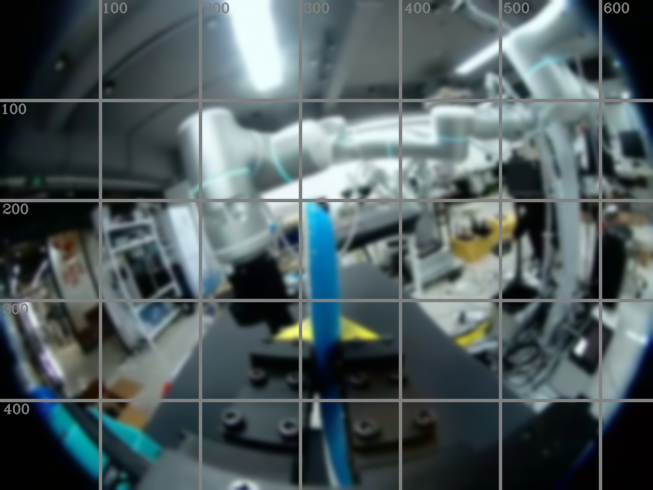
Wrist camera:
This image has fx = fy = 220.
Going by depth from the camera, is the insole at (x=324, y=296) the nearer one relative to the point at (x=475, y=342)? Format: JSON {"result": true}
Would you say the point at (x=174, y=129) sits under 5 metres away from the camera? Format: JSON {"result": true}
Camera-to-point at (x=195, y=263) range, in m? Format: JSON {"result_m": 3.76}
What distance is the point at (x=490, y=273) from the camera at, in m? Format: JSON {"result_m": 1.65}
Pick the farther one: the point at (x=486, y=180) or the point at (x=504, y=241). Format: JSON {"result": "point at (x=486, y=180)"}
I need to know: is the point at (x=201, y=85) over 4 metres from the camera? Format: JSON {"result": false}
